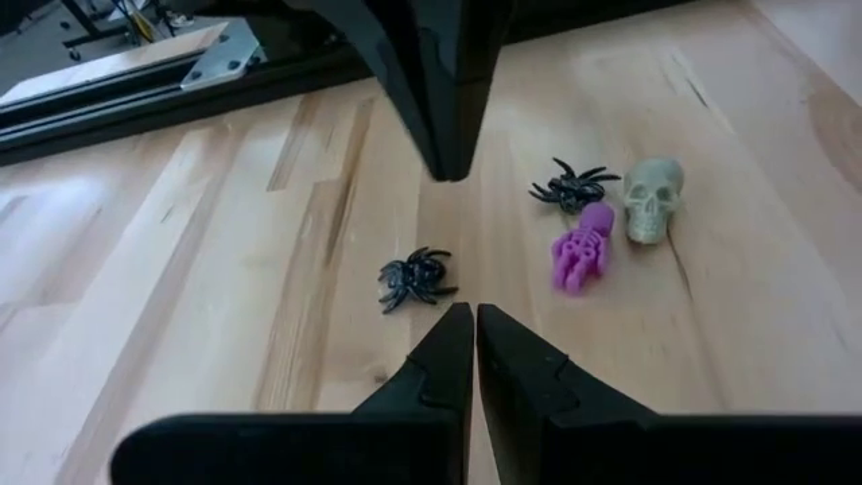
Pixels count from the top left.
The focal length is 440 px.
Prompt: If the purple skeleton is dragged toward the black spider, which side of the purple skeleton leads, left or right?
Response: Left

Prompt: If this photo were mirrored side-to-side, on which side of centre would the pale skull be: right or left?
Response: Left

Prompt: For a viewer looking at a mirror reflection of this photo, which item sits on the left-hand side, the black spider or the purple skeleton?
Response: The purple skeleton

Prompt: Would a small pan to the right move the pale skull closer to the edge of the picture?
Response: No

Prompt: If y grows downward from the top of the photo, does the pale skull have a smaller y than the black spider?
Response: Yes

